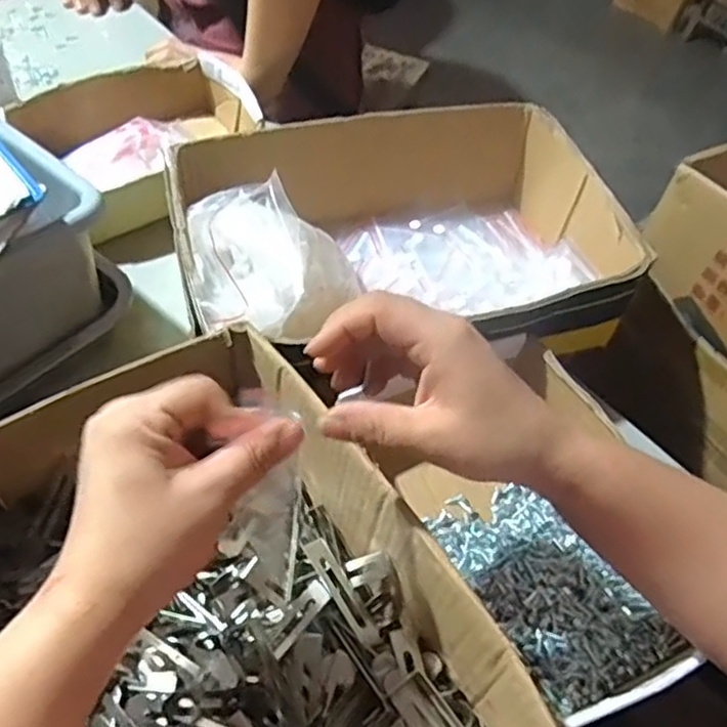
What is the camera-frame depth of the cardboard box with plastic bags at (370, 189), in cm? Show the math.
Edge pixels: (176, 250), (651, 253)
Actual size parallel to the image plane ≈ 39.5 cm
Size in pixels = √((651 − 176)² + (253 − 250)²) = 475 px
Focal length ≈ 680 px
Depth = focal length × actual size ÷ size in pixels = 680 × 39.5 ÷ 475 = 56.5 cm
